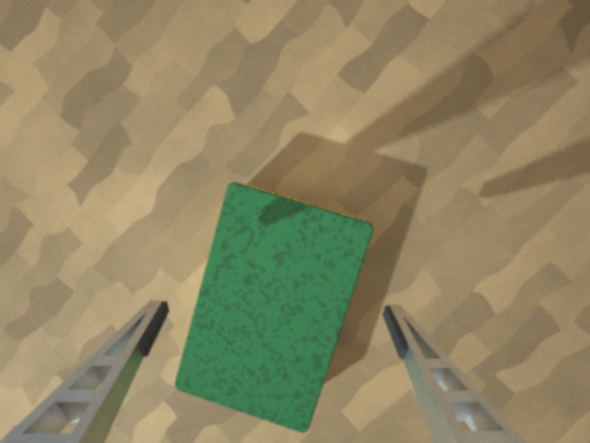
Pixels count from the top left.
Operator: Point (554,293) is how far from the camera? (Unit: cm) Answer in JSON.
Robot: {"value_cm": 15.2}
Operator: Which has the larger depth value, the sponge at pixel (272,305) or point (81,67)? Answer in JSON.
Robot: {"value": "point (81,67)"}
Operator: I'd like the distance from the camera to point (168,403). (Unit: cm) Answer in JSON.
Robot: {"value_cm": 17.5}
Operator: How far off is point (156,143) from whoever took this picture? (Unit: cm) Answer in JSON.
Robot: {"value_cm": 16.3}
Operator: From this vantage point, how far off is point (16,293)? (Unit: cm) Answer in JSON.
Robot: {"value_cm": 17.8}
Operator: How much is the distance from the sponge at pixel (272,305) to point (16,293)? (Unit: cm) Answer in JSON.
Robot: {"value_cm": 17.5}
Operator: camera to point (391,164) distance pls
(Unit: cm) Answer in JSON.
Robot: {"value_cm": 15.3}
